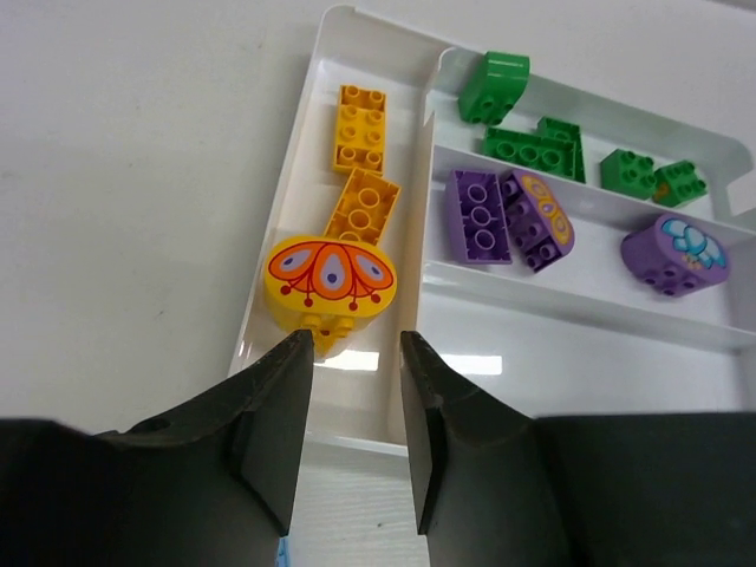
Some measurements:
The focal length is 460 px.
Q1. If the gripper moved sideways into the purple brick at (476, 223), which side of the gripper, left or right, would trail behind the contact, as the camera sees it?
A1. Left.

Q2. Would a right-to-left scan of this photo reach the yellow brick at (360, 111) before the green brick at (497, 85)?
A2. No.

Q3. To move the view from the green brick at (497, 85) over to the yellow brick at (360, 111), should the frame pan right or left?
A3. Left.

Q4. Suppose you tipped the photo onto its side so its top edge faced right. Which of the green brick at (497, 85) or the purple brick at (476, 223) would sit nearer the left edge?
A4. The purple brick.

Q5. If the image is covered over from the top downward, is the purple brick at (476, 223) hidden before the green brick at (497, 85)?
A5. No.

